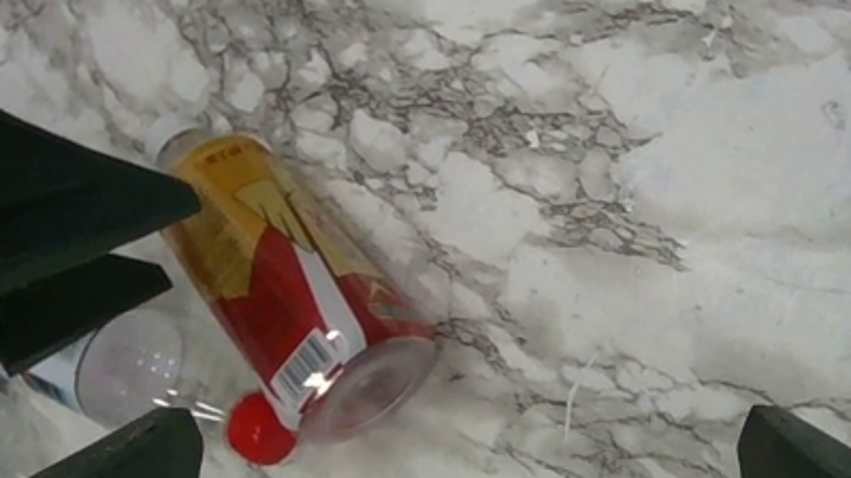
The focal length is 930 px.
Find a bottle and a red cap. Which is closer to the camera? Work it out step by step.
Bottle: at (331, 336), depth: about 37.0 cm
Red cap: at (263, 440), depth: about 41.3 cm
Compare the depths: 37.0 < 41.3
Answer: bottle
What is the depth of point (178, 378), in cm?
48.1
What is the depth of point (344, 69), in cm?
46.4
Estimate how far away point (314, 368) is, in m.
0.372
